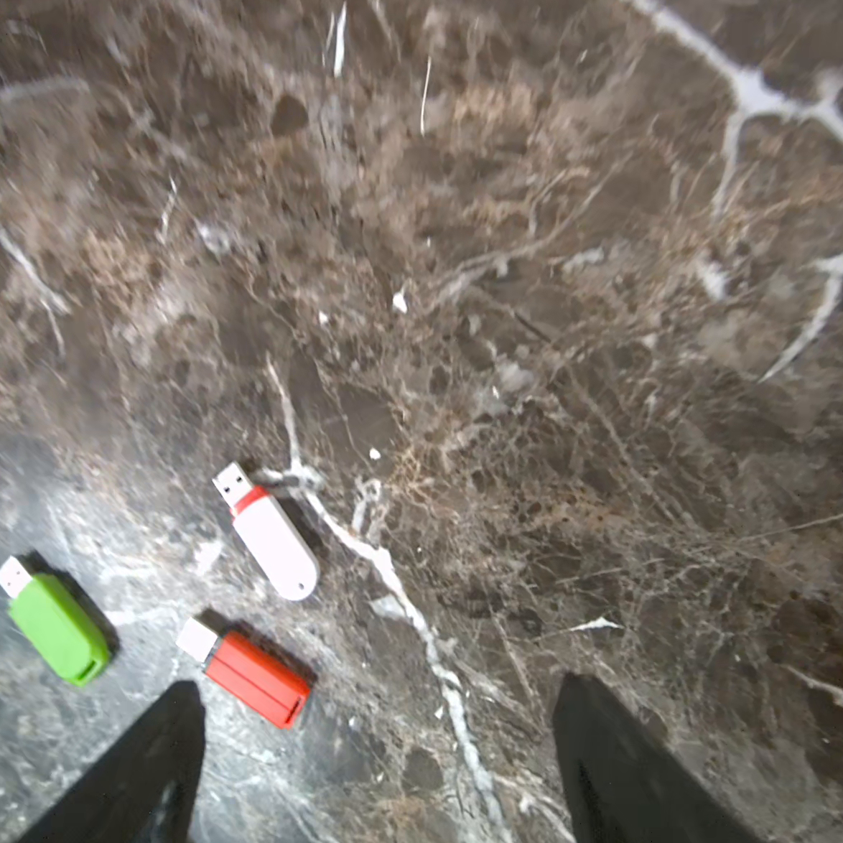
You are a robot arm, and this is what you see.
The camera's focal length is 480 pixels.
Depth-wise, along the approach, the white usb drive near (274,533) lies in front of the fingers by 85 millimeters.
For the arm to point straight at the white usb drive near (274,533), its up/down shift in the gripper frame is 28 millimeters down.
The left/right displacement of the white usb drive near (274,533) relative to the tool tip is 43 millimeters to the left.
